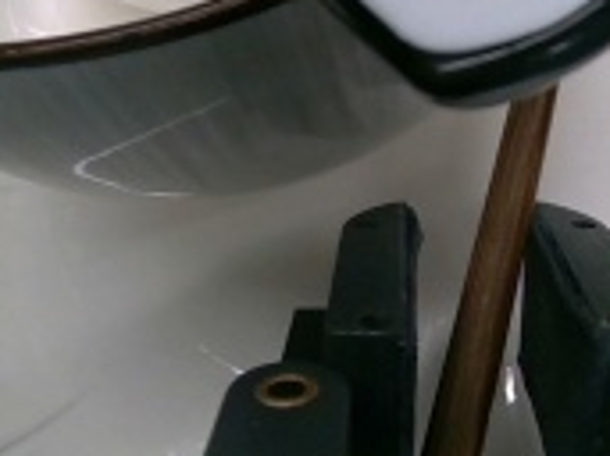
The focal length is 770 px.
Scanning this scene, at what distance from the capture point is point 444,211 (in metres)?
0.129

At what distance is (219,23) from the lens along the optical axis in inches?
2.65

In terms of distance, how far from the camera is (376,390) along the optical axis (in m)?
0.073

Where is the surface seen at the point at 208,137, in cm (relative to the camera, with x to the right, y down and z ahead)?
(-1.0, -1.0, 8.4)

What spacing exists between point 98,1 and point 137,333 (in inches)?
2.17

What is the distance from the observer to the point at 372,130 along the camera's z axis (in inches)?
3.69

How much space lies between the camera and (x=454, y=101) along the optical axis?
0.044 meters

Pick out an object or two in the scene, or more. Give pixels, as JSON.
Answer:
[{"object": "brown chopstick", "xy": [508, 208]}]

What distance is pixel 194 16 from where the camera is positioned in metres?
0.067

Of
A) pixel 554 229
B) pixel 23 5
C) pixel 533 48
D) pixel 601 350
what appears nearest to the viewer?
pixel 533 48

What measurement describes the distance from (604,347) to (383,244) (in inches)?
1.17

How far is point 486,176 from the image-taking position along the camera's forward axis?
0.427ft

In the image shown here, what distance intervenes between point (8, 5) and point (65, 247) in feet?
0.137

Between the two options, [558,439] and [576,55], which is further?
[558,439]

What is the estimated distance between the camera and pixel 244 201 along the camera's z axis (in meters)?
0.139

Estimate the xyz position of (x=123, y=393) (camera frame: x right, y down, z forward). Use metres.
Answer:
(-0.028, 0.026, 0.127)

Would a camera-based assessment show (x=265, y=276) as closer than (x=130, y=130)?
No

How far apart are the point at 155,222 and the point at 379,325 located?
0.075 m
